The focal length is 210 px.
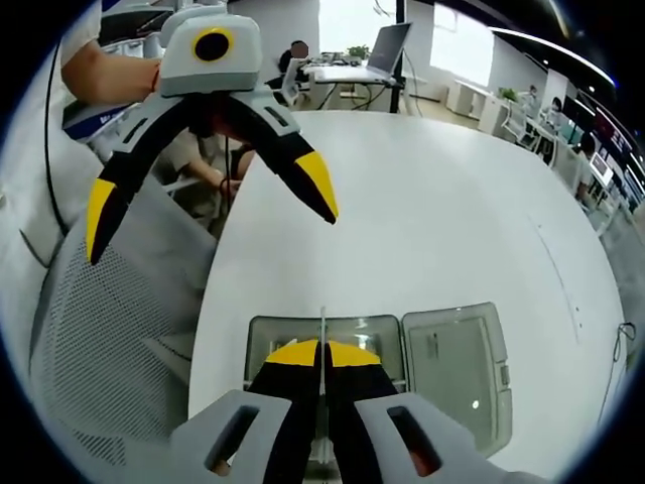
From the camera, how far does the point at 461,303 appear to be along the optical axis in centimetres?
19.9

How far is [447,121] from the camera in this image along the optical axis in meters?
2.647

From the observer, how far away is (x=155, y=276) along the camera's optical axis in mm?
178

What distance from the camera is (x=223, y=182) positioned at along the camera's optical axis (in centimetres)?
63.8

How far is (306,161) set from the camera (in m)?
0.131

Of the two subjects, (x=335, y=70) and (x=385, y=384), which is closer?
(x=385, y=384)

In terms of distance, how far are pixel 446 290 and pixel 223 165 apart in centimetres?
86.1

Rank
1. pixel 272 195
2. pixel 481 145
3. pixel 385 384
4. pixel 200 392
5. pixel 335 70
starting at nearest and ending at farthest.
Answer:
pixel 385 384
pixel 200 392
pixel 272 195
pixel 481 145
pixel 335 70

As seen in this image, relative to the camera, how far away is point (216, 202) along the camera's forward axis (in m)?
0.770

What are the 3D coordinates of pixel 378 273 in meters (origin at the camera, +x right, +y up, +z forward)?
(0.061, -0.030, 0.228)

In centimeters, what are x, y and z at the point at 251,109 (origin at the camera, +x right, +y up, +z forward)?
(-5.2, 10.0, 12.6)

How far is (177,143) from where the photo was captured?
56.9 cm

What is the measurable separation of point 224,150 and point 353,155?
0.631 metres

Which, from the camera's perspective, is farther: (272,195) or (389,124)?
(389,124)

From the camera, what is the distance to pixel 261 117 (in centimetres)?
12.8

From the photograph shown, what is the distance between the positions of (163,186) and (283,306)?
0.870 m

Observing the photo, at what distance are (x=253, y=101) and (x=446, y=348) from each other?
256 millimetres

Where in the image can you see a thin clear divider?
(323, 325)
